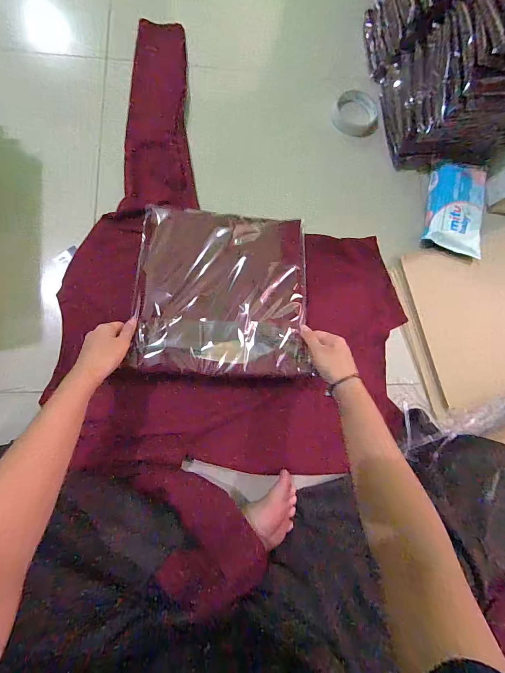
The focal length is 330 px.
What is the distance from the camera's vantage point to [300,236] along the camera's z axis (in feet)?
1.791

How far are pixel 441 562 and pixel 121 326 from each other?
419 mm

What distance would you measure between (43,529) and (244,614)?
244 mm

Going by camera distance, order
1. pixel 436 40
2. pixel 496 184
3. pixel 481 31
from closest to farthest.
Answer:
1. pixel 481 31
2. pixel 436 40
3. pixel 496 184

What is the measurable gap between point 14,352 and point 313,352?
470mm

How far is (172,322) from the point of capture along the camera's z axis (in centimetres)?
46.2

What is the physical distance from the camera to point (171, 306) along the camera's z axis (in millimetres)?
469

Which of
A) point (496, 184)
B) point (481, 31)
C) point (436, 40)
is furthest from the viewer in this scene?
point (496, 184)

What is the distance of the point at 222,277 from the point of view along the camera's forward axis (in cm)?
49.4

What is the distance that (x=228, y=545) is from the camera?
44.4cm

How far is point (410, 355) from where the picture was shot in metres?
0.590

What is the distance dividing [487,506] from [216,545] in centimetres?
37.4

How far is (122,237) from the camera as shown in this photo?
1.630 ft

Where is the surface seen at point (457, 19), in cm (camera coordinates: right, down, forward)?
(31.4, -49.1, 47.8)

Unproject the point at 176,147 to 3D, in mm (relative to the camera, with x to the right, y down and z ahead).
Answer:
(-130, -323, 507)

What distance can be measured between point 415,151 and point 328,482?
57.5 centimetres

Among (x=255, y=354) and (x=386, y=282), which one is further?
(x=386, y=282)

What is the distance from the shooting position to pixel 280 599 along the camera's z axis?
42.3cm

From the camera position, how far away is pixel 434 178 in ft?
2.042

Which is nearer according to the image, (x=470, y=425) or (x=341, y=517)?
(x=341, y=517)

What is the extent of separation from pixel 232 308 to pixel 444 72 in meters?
0.504

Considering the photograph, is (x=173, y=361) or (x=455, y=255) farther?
(x=455, y=255)

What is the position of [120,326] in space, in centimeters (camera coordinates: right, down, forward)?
(-18.6, -1.8, 44.2)
